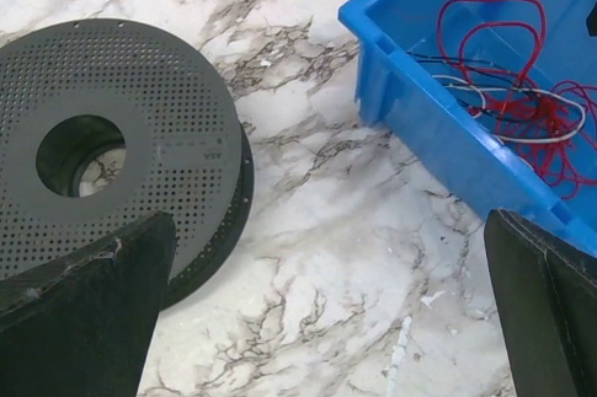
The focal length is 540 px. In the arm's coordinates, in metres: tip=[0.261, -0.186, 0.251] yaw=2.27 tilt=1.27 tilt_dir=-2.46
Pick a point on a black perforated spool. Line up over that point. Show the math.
Black perforated spool: at (94, 86)
Spot straight below the gripper: (329, 313)
Offset right in the image: about -0.156 m
Offset up in the image: about 0.136 m
Image right, in the arm's axes = (cos(yaw), sin(yaw)) = (cos(2.27), sin(2.27)) = (-0.644, 0.765)
Image up, in the arm's axes = (-sin(yaw), cos(yaw)) = (-0.765, -0.644)
Move = offset right * image right + offset up * image up = -0.156 * (-0.644, 0.765) + 0.136 * (-0.765, -0.644) = (-0.004, -0.207) m
Goal = tip + move = (0.261, -0.186) + (-0.004, -0.207) = (0.257, -0.393) m
Distance to move = sqrt((-0.004)^2 + (-0.207)^2) = 0.207 m
Lined up before moving (within 0.02 m)? 0.207 >= 0.02, so no
